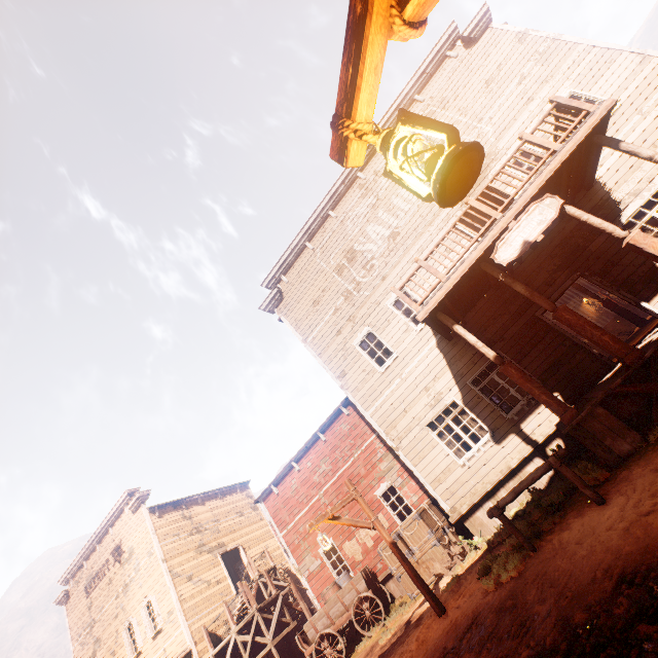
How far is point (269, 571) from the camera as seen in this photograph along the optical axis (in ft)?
63.0

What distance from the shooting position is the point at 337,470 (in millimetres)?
15320

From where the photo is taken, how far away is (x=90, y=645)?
19.0 metres

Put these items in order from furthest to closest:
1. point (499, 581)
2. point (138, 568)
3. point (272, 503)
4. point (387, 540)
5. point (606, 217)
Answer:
point (138, 568)
point (272, 503)
point (606, 217)
point (387, 540)
point (499, 581)

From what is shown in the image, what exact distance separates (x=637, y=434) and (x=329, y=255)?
11224 millimetres

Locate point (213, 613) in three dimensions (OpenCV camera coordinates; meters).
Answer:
(-5.96, 14.65, 16.95)

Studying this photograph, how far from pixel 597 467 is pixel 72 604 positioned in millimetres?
29645

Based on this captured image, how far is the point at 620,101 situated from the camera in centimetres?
977

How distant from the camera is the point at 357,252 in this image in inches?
534

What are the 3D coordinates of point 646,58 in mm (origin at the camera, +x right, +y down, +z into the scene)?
(9302, -7945, 9648)

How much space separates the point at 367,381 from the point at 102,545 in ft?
68.2

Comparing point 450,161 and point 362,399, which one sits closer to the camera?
point 450,161

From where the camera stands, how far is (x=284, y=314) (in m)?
15.0

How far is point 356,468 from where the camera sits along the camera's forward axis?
14875 mm

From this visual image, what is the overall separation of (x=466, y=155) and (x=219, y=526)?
82.2 ft

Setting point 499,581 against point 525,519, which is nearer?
point 499,581

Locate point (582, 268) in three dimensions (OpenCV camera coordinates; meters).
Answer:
(7.29, -1.73, 9.47)

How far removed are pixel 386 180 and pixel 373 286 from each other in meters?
4.53

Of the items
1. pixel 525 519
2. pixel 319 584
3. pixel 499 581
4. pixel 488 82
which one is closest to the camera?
pixel 499 581

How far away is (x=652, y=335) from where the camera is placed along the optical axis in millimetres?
7805

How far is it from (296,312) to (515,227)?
926 centimetres

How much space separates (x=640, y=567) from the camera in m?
3.37
